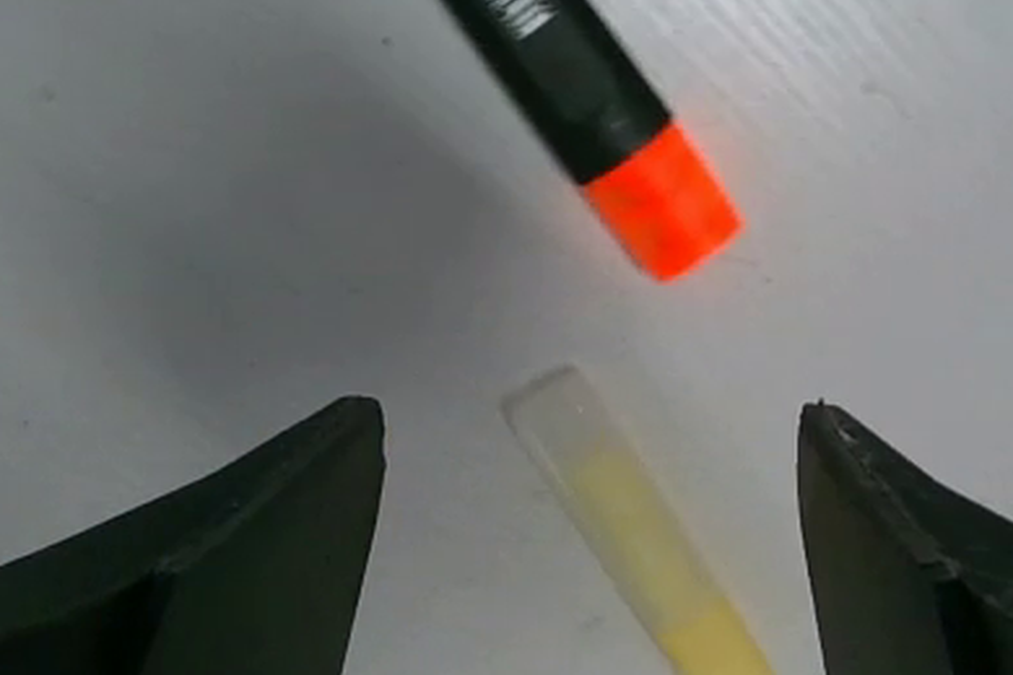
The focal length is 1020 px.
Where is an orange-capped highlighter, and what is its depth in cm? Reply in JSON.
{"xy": [564, 66], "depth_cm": 22.8}
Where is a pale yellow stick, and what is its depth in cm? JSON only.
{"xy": [642, 546], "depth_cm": 27.8}
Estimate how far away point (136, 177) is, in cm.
23.6
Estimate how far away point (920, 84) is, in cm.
26.1
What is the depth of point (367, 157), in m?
0.243
